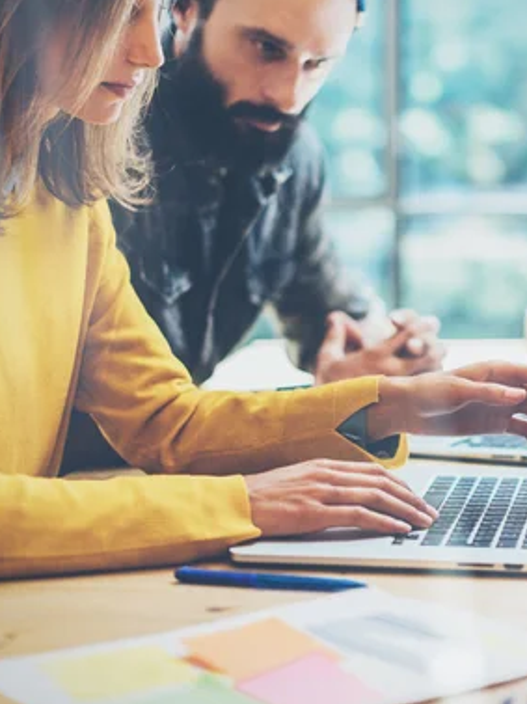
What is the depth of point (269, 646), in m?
0.795
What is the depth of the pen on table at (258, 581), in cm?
92.5
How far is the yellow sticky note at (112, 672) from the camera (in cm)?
76.1
